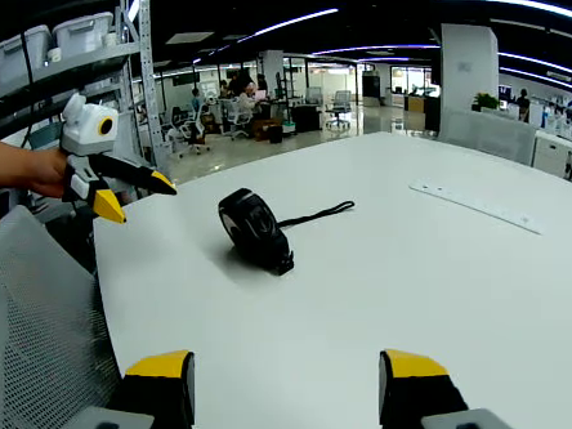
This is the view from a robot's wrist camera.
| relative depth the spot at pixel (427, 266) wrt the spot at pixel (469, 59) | -3175 mm |
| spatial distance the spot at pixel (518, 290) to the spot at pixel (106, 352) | 491 mm |
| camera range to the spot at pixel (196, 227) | 444 mm |
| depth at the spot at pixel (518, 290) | 232 mm |
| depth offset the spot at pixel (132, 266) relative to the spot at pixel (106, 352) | 123 mm |
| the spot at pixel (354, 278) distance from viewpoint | 298 mm |
